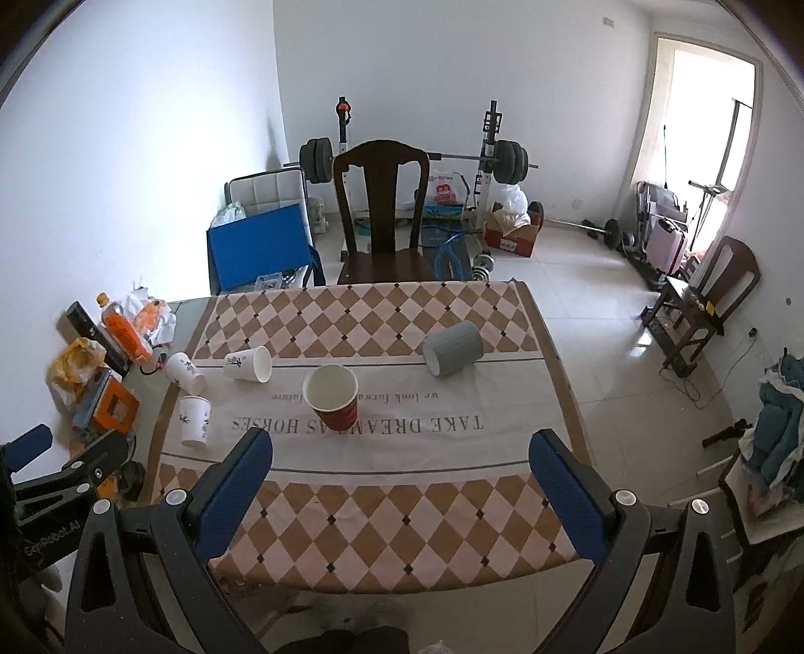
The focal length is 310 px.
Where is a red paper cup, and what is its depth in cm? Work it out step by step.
Pixel: (330, 387)
Edges: (303, 397), (356, 397)
Apparent span = 356 - 303 = 53 px
True span ≈ 8.7 cm
Depth = focal length · true span / apparent span = 310 · 8.7 / 53 = 50.9 cm
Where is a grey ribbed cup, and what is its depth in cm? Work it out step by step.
Pixel: (453, 348)
Edges: (425, 360), (481, 337)
Apparent span = √((481 - 425)² + (360 - 337)²) = 61 px
True span ≈ 11.9 cm
Depth = focal length · true span / apparent span = 310 · 11.9 / 61 = 60.5 cm
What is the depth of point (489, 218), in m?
2.149
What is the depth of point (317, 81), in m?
1.604
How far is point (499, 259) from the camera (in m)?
2.152
